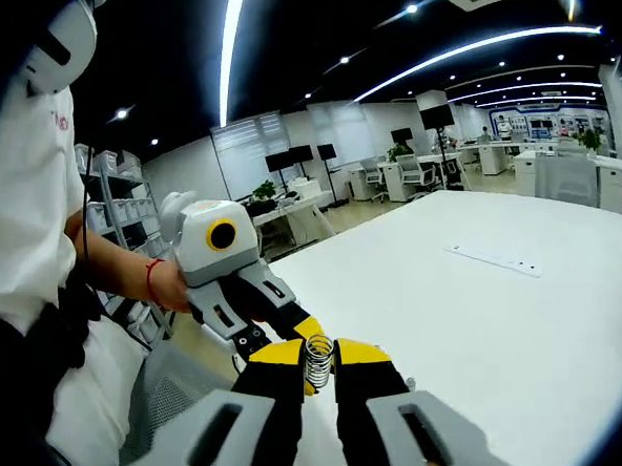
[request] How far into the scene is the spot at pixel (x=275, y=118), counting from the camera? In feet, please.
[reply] 14.8 ft.
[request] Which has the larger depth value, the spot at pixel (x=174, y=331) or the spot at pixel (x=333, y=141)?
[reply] The spot at pixel (x=333, y=141).
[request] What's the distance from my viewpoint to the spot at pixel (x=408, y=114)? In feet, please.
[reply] 18.2 ft.
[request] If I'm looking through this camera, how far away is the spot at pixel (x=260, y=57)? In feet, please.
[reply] 8.2 ft.
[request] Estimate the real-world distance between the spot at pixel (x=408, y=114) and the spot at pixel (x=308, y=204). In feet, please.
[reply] 18.0 ft.
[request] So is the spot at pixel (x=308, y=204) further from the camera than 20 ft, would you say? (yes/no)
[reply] No.
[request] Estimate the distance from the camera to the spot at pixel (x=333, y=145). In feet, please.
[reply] 16.3 ft.
